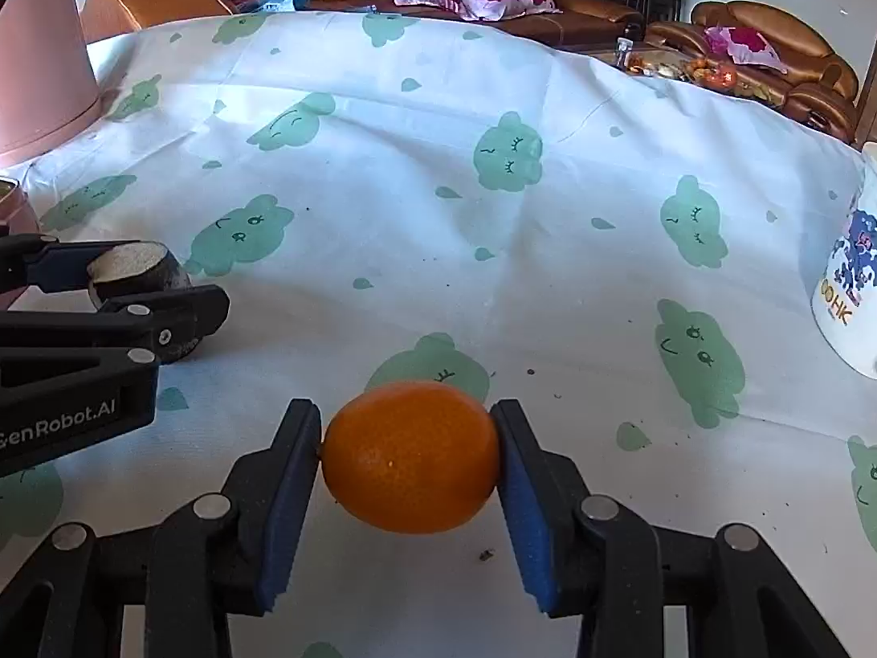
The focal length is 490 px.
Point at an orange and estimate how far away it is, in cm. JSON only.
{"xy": [410, 451], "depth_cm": 9.5}
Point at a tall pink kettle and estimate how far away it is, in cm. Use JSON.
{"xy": [26, 96], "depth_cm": 29.3}
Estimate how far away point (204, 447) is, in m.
0.149
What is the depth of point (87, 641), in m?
0.043
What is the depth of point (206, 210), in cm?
25.1
